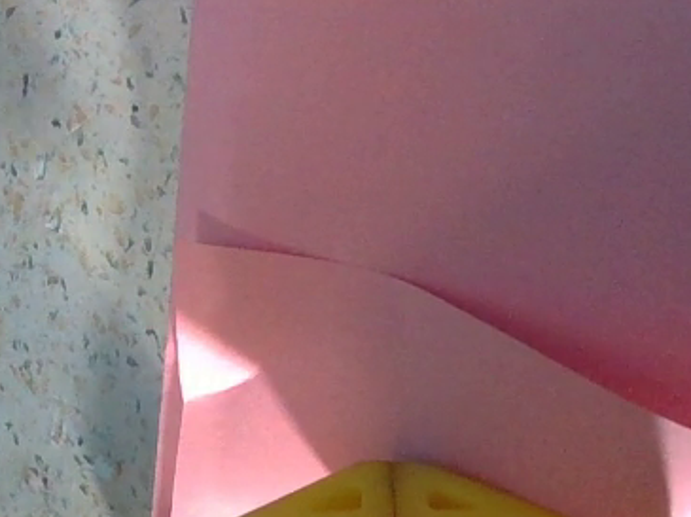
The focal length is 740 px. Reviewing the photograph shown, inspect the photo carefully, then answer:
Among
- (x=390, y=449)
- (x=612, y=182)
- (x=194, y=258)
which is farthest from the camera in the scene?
(x=194, y=258)

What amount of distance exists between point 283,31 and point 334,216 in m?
0.026

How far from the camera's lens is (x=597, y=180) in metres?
0.073

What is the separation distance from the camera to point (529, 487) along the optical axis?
83 millimetres

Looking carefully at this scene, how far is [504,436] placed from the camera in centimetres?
8.4

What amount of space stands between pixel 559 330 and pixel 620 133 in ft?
0.071

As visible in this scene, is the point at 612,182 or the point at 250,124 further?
the point at 250,124

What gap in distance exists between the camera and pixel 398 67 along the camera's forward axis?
0.087m

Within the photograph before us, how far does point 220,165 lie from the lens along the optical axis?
0.360ft

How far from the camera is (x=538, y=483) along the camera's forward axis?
0.269ft

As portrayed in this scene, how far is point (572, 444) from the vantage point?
3.10 inches

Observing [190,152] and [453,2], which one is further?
[190,152]

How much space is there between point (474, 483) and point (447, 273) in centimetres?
2.4

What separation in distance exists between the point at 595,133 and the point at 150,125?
0.241 feet

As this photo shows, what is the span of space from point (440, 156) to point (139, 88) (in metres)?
0.058

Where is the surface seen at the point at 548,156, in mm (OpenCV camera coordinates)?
(21, -11, 76)

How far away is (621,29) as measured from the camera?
0.227ft

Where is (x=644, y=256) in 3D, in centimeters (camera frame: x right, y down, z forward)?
(2.9, 0.0, 7.1)

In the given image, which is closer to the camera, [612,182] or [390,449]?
[612,182]

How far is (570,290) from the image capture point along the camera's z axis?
0.077m

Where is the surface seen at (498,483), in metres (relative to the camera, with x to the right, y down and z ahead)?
(0.018, 0.026, 0.086)

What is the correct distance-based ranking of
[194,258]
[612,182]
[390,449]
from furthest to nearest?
[194,258] → [390,449] → [612,182]
